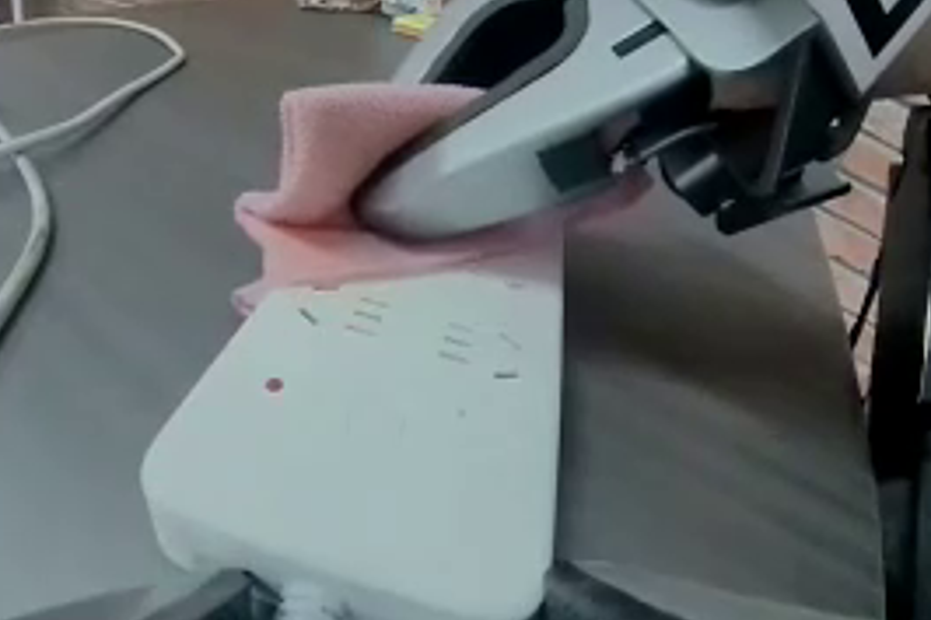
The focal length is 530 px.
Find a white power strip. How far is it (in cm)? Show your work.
Location: (369, 425)
Endpoints: (155, 437), (555, 474)
Span in pixels = sqrt((555 - 155)**2 + (474 - 437)**2) = 402 px
Actual span ~ 8.8 cm
Depth = focal length * actual span / span in pixels = 530 * 8.8 / 402 = 11.6 cm
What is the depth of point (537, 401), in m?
0.130
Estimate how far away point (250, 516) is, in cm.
9.4
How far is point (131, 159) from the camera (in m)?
0.262
